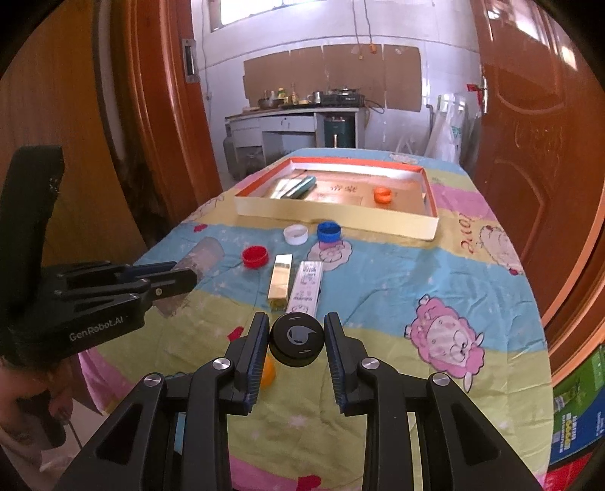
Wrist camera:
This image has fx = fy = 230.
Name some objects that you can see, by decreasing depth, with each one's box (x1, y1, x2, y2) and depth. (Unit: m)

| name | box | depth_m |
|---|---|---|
| black gas stove | [320, 90, 365, 107] | 1.368 |
| blue bottle cap | [316, 221, 341, 243] | 0.296 |
| white bottle cap | [283, 225, 308, 246] | 0.293 |
| red bottle cap | [242, 246, 268, 269] | 0.269 |
| gold box | [267, 254, 293, 310] | 0.201 |

